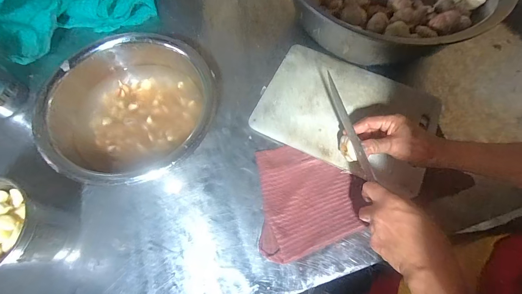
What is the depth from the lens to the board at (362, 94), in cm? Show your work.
Edge pixels: (259, 98), (425, 171)
Real size across the view ≈ 36.8 cm
Size in the image = sqrt((425 - 259)^2 + (171 - 98)^2) = 181 px
Focal length ≈ 270 px
Depth = focal length * real size / size in the image = 270 * 36.8 / 181 = 54.9 cm
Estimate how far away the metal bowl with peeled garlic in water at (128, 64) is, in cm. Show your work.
Edge pixels: (34, 107), (216, 107)
Real size across the view ≈ 33.9 cm
Size in the image = 216 - 34 = 182 px
Depth = focal length * real size / size in the image = 270 * 33.9 / 182 = 50.3 cm
